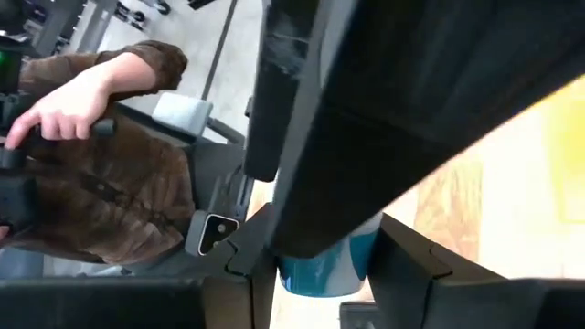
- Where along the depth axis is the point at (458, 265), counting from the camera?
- 2.5 in
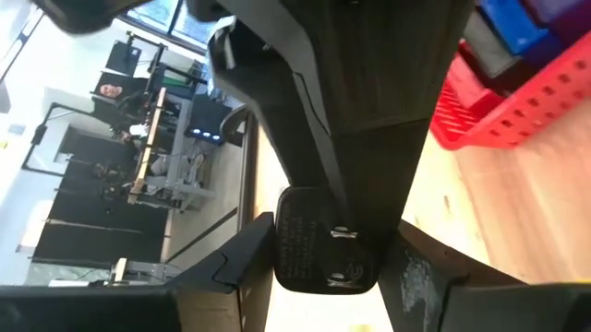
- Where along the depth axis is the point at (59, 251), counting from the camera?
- 122.7 in
